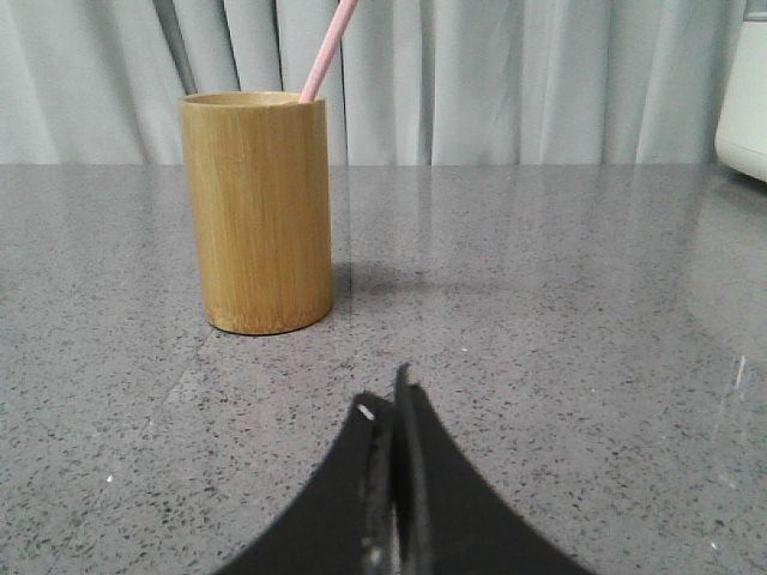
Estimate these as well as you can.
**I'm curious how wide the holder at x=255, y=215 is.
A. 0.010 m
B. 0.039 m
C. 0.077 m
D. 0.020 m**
C

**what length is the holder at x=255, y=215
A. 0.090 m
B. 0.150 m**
B

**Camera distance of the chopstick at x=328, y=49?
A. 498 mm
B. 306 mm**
B

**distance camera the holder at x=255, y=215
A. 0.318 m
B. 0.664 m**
A

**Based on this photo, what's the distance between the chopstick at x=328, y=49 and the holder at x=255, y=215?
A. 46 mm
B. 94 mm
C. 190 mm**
B

